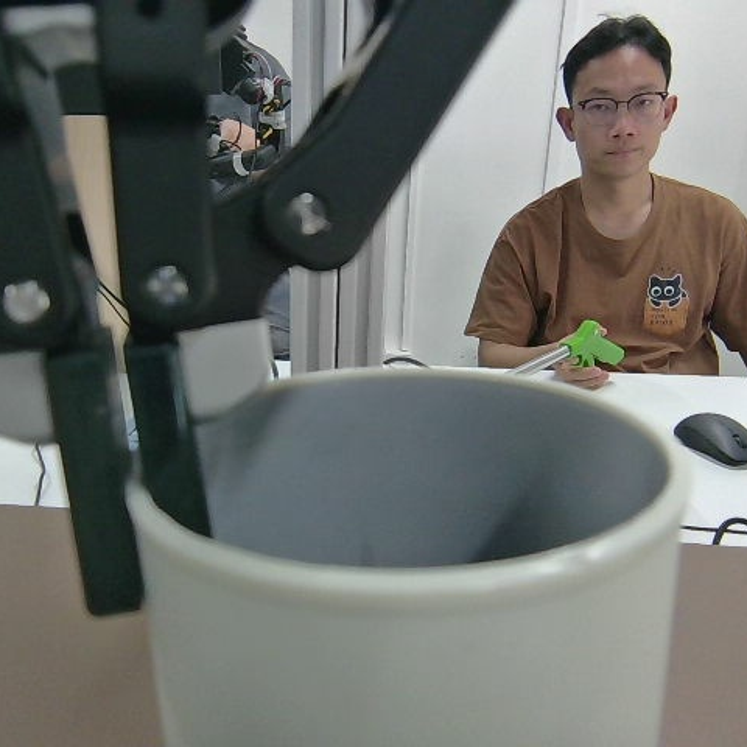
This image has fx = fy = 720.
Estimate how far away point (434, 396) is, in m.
0.147
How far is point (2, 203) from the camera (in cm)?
8.7
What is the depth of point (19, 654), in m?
0.410
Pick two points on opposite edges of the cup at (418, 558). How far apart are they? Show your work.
Physical size: about 7.0 cm
Endpoints: (142, 558), (676, 558)
Size in pixels = 676 - 142 = 534 px
